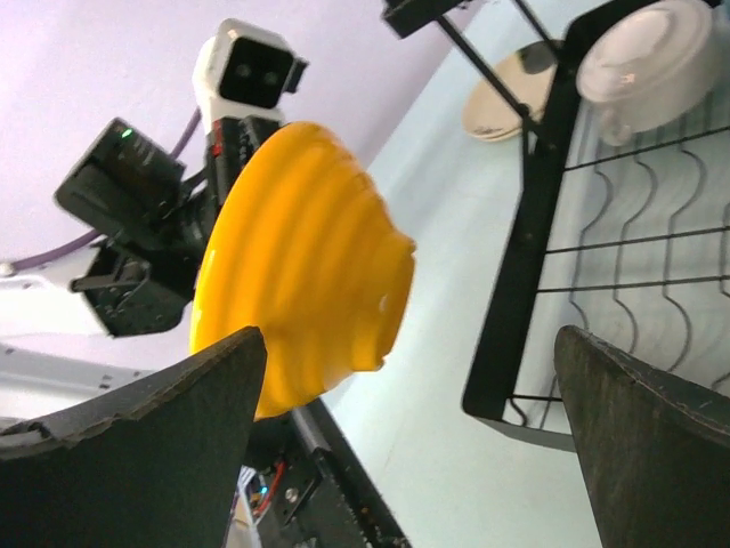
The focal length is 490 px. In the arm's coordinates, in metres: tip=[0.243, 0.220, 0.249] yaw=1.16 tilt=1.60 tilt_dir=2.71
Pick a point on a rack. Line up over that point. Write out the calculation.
Rack: at (703, 250)
Spot straight below the gripper: (684, 503)
Gap right in the picture ≈ 0.069 m
Gap up in the picture ≈ 0.146 m
Picture right, in the arm's axes = (cos(yaw), sin(yaw)) = (cos(1.16), sin(1.16)) = (0.399, 0.917)
Picture up, in the arm's axes = (-sin(yaw), cos(yaw)) = (-0.917, 0.399)
Move = gap right × picture right + gap up × picture up = 0.069 × (0.399, 0.917) + 0.146 × (-0.917, 0.399) = (-0.106, 0.122) m
New position = tip + move = (0.243, 0.220) + (-0.106, 0.122) = (0.137, 0.342) m
Length of the move = √((-0.106)² + 0.122²) = 0.162 m
Lined up before moving (within 0.02 m)? 0.162 ≥ 0.02, so no
